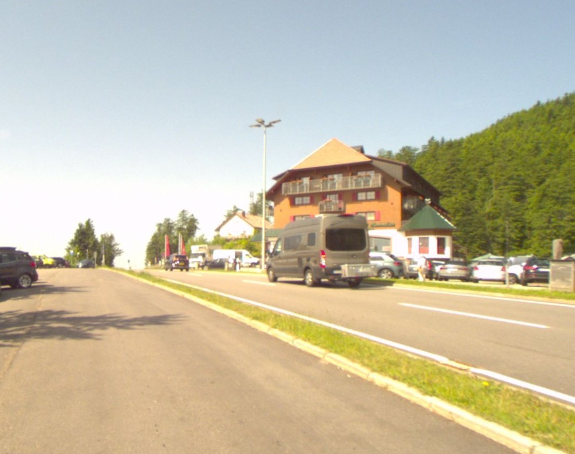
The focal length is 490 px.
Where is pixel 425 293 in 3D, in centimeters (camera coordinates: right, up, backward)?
(424, -224, -1800)

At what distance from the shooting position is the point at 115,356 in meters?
6.89

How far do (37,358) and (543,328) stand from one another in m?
9.16

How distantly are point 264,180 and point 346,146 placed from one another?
138 ft

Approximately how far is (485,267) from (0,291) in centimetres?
2651

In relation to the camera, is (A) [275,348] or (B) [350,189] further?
(B) [350,189]

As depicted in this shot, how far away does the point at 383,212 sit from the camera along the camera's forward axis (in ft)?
240

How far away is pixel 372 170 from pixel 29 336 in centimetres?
6869

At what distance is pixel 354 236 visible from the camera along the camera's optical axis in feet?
59.8

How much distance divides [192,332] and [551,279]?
35.2 ft

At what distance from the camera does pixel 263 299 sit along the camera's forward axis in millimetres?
15338

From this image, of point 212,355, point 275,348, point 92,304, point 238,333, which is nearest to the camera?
point 212,355

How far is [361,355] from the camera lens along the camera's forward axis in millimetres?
6802

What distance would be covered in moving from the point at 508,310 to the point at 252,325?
6.83 meters

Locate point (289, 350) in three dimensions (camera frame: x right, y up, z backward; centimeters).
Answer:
(-5, -186, -753)

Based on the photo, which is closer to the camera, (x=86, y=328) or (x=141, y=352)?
(x=141, y=352)

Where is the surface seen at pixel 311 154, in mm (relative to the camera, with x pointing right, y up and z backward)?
(2543, 10627, -76650)

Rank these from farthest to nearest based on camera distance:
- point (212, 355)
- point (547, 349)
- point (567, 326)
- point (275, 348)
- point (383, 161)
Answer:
1. point (383, 161)
2. point (567, 326)
3. point (547, 349)
4. point (275, 348)
5. point (212, 355)

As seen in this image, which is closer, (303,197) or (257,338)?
(257,338)

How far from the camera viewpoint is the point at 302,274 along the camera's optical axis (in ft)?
64.8

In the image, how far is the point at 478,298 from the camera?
54.1 feet

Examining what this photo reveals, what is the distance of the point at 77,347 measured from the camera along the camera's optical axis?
7.46 meters

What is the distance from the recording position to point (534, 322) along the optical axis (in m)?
11.4
